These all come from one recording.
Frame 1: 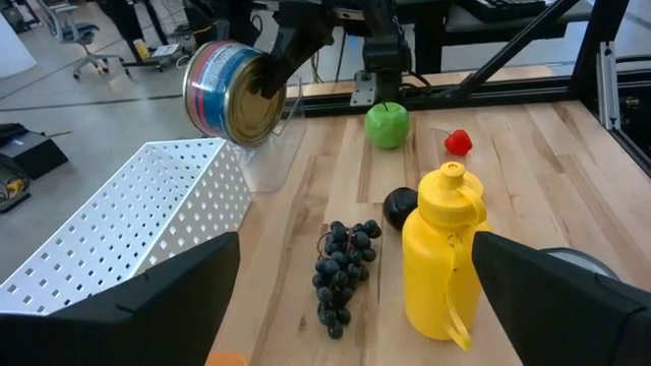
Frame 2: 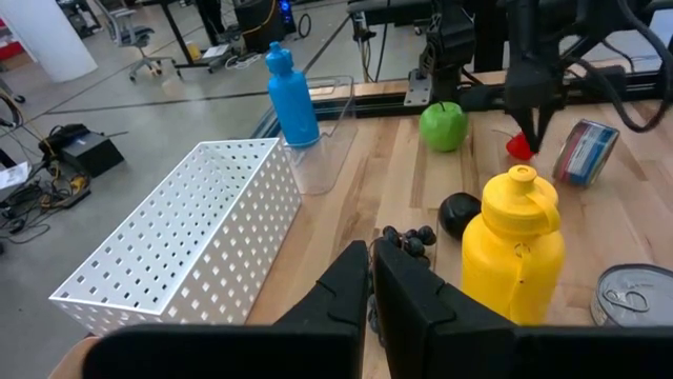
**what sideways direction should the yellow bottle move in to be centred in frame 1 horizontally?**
left

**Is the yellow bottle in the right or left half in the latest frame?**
right

